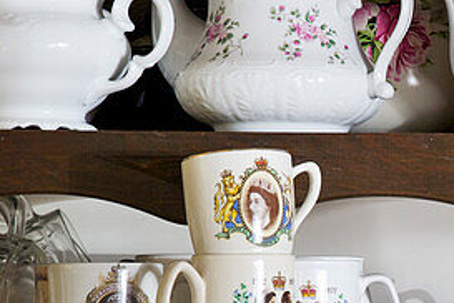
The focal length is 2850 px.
what is distance of the white teapot at (278, 39) to the camera
I need it in feet. Answer: approx. 7.0ft
